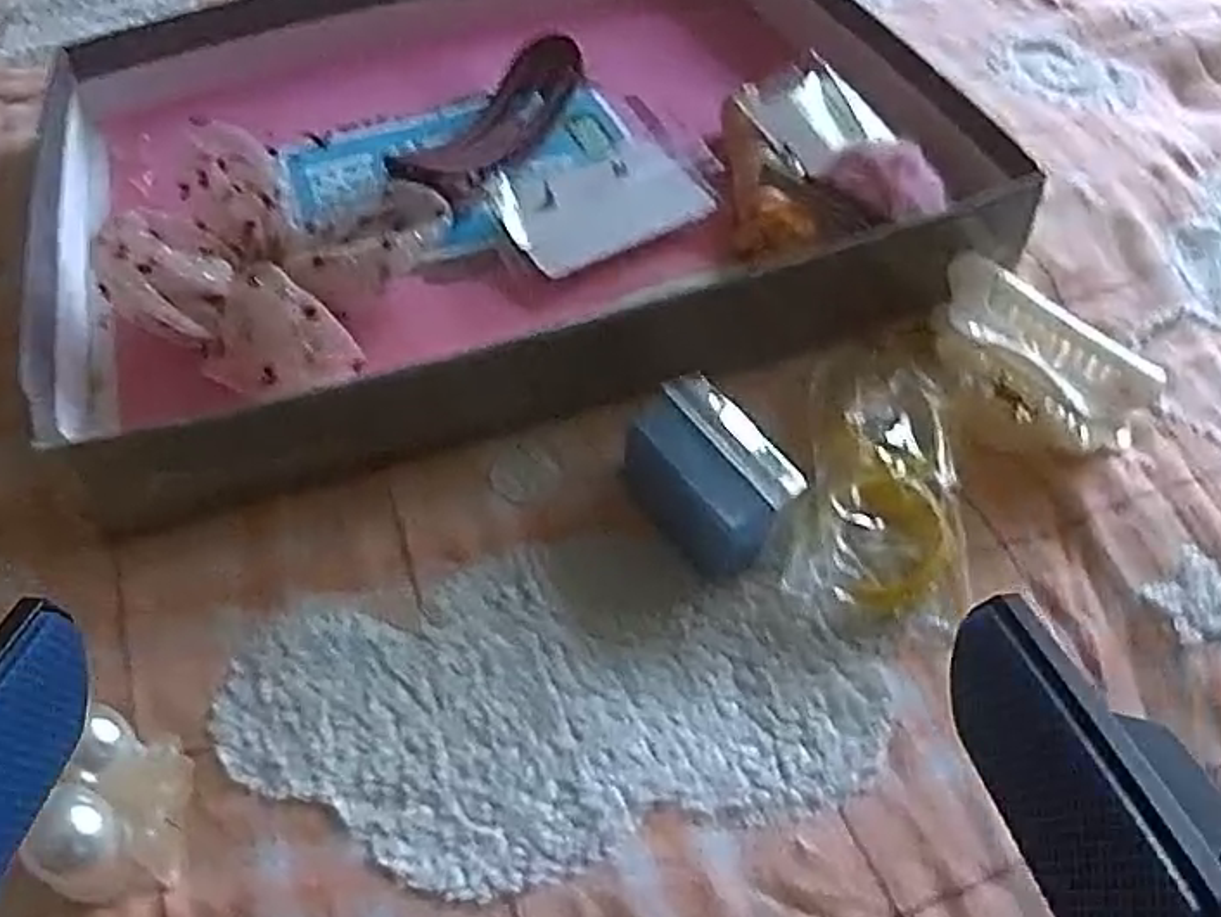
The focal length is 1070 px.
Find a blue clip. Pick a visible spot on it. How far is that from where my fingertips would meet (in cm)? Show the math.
Where the fingertips would meet: pixel (508, 598), depth ≈ 13.1 cm
Blue clip: pixel (692, 488), depth ≈ 25.3 cm
Ahead = object depth - fingertip depth = 25.3 - 13.1 = 12.2 cm
Right of the fingertips ≈ 4.4 cm
Down from the fingertips ≈ 0.6 cm
Distance = sqrt(ahead^2 + right^2 + down^2) = sqrt(12.2^2 + 4.4^2 + 0.6^2) = 13.0 cm
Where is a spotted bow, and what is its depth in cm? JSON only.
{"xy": [222, 277], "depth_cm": 30.2}
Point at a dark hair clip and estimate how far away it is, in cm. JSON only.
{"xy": [517, 108], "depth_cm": 38.4}
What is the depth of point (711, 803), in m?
0.22
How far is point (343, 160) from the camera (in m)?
0.39
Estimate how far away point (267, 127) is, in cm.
40.5
